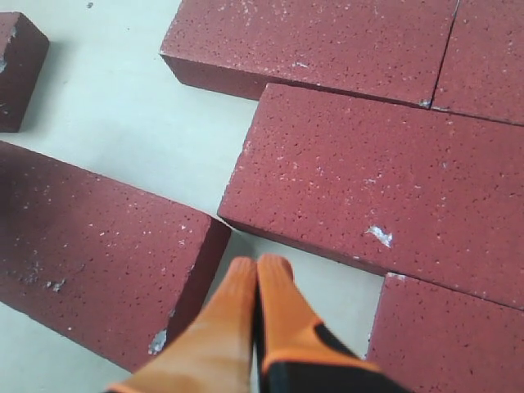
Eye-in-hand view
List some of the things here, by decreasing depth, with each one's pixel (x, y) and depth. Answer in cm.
1. red brick: [392, 51], 31.2 cm
2. red brick: [106, 264], 30.5 cm
3. red brick: [483, 68], 29.1 cm
4. red brick: [374, 187], 28.2 cm
5. red brick: [427, 337], 24.3 cm

